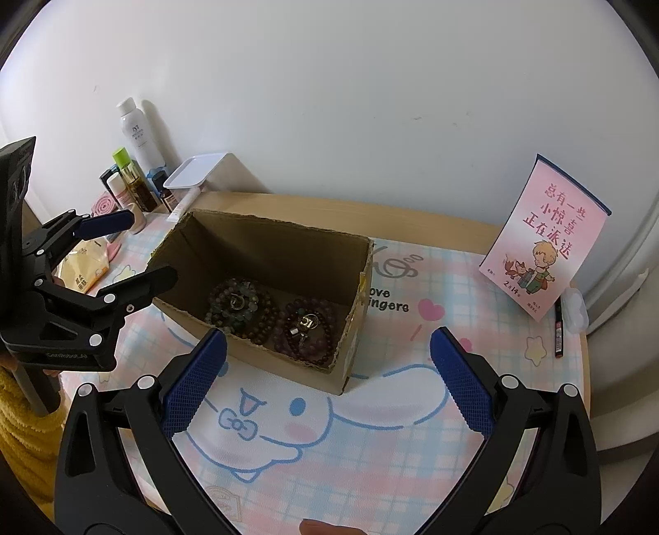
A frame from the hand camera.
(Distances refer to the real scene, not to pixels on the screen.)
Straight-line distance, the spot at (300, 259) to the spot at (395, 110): 0.217 metres.
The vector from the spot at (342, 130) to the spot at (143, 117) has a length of 0.372 metres.
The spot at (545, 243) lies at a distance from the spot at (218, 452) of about 0.391 metres.
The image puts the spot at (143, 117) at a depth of 0.317 metres.
